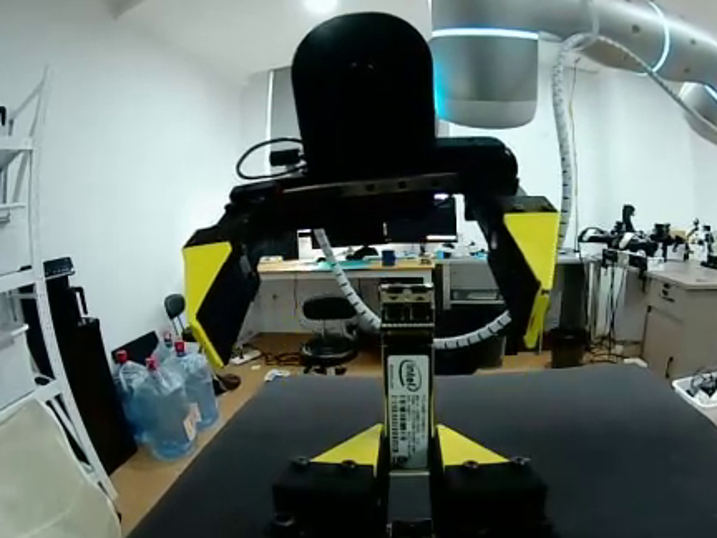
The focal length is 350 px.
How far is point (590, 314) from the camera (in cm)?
241.4
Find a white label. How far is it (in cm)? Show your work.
Location: (409, 371)
Edges: (387, 411), (429, 411)
Span in the image = 429 − 387 = 42 px
Physical span ≈ 1.5 cm
Depth = focal length × physical span / span in the image = 350 × 1.5 / 42 = 12.5 cm
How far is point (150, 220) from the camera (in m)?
1.83
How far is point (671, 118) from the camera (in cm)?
222.4
